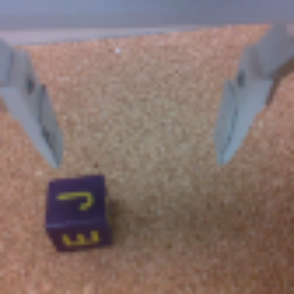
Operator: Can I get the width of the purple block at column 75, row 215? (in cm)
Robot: 3.3 cm.
